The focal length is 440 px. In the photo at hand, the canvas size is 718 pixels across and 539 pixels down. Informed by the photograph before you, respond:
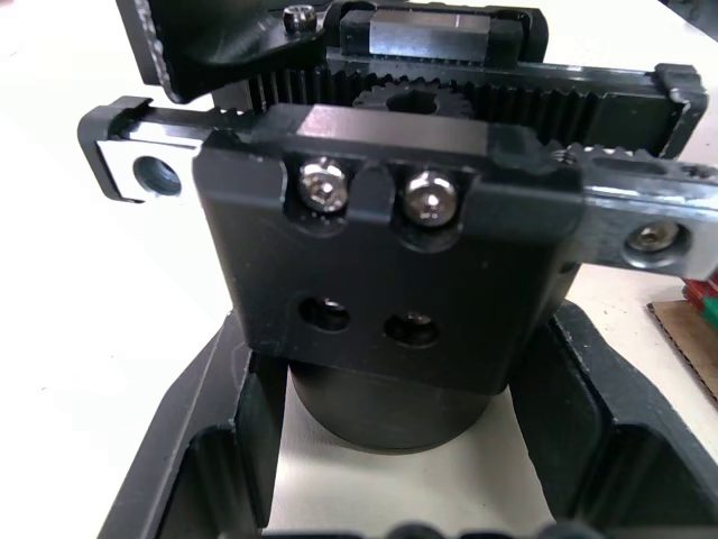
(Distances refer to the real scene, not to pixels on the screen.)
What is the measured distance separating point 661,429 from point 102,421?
0.10 metres

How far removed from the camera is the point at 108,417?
0.294ft

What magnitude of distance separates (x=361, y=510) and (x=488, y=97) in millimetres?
75

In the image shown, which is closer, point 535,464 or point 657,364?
point 535,464

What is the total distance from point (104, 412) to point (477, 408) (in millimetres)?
76

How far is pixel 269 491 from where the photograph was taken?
0.229 ft

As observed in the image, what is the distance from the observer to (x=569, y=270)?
0.06 m

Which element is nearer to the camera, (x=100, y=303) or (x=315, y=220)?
(x=315, y=220)

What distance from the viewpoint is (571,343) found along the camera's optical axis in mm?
65

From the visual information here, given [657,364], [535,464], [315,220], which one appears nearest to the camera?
[315,220]

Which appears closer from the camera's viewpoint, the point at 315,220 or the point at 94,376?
the point at 315,220

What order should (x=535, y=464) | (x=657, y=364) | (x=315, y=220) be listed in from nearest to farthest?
(x=315, y=220) < (x=535, y=464) < (x=657, y=364)

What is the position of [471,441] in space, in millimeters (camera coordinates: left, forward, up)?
(-24, 89, -36)

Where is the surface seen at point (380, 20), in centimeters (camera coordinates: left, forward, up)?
(-0.4, 6.5, 3.7)

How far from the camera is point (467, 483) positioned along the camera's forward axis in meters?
0.08

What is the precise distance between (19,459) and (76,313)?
0.04 metres

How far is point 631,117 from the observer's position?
6.3cm

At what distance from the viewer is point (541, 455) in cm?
7.0

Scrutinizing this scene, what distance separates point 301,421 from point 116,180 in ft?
0.19

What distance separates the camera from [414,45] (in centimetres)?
6.5

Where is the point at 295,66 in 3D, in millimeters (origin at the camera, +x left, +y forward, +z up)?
(9, 64, 30)

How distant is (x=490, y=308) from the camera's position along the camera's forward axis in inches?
2.07
